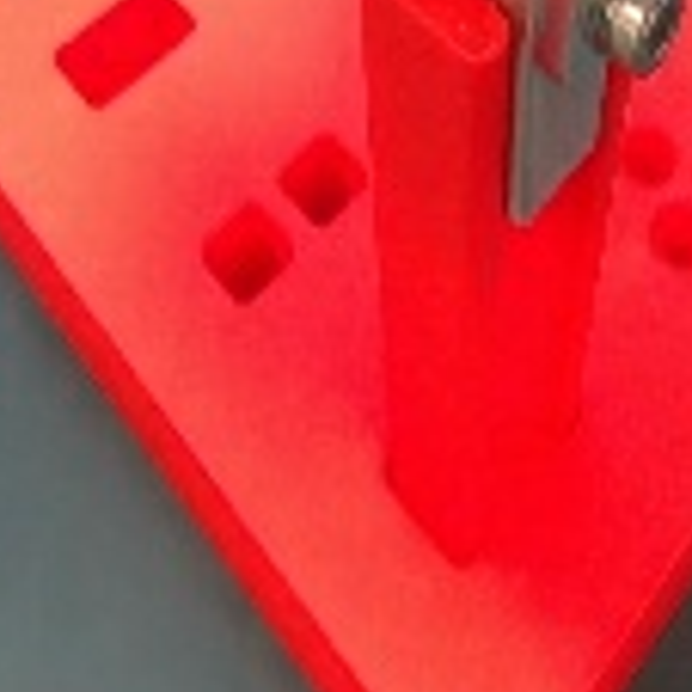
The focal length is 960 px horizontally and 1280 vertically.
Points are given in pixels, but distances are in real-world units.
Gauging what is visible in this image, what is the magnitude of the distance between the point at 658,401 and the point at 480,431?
0.183 ft

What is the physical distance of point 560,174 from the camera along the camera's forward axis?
14.5cm

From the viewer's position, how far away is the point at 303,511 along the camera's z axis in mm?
204

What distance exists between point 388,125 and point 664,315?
10.2cm

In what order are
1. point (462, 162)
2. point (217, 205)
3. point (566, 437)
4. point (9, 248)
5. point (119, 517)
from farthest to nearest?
point (9, 248) → point (119, 517) → point (217, 205) → point (566, 437) → point (462, 162)

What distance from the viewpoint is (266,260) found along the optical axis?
0.248 metres

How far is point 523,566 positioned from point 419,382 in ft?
0.140

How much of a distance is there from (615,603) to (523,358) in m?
0.046

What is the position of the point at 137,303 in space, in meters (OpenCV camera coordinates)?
(-0.048, -0.008, 0.230)

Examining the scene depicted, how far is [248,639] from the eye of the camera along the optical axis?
0.805ft

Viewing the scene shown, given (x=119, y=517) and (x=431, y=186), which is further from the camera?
(x=119, y=517)

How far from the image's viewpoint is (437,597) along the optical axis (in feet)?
0.636

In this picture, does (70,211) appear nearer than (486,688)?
No

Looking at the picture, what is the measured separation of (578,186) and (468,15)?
0.138 feet

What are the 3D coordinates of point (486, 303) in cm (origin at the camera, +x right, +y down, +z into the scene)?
(2.3, -0.5, 15.6)

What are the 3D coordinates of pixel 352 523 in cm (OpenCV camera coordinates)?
(0.2, 2.8, 20.2)

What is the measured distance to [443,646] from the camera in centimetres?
19.0

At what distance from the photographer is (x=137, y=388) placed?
22.9 centimetres

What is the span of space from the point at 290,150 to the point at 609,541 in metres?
0.110

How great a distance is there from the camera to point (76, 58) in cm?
27.3

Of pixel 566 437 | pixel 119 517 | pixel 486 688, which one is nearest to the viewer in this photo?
pixel 486 688

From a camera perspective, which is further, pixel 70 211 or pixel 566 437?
pixel 70 211

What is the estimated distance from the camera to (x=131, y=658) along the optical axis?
0.807 ft
